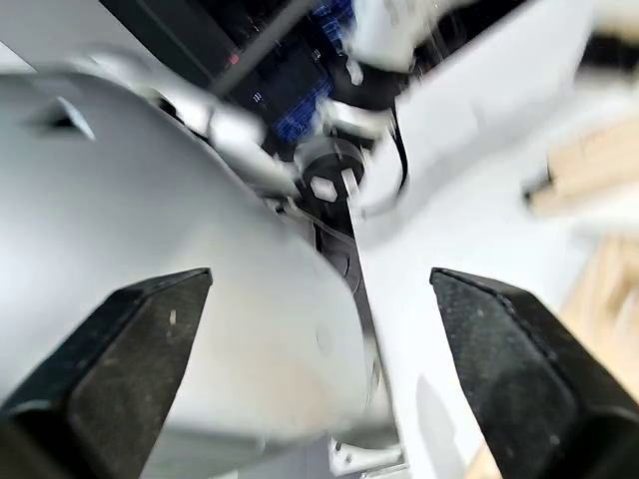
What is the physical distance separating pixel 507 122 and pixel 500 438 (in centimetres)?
40.8

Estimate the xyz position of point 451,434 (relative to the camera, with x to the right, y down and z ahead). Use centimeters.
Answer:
(9.8, 13.2, 22.5)

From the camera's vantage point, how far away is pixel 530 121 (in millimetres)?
344

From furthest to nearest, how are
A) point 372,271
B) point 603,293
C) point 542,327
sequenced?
point 372,271 → point 603,293 → point 542,327

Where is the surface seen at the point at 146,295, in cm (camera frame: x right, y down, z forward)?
(-3.9, 0.9, 6.8)

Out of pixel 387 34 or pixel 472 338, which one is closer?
pixel 472 338

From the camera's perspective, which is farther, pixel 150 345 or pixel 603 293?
pixel 603 293

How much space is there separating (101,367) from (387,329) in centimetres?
29.0

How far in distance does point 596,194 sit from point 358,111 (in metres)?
0.211

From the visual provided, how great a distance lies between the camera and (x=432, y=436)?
0.758 ft

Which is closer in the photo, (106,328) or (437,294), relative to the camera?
(106,328)

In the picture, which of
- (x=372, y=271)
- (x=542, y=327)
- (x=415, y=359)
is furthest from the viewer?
(x=372, y=271)

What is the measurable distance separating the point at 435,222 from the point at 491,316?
31.0cm

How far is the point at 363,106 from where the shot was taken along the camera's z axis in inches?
10.58

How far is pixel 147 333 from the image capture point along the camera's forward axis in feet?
0.213

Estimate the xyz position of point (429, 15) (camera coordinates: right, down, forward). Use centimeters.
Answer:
(8.7, -19.0, 23.8)

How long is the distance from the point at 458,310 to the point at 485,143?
1.205 ft

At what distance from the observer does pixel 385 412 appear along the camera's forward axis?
277 mm

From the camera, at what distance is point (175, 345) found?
7.8 centimetres

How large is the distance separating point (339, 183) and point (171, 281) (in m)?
0.241

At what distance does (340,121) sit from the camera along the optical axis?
273mm

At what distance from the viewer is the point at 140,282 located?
75mm

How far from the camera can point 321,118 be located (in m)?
0.285
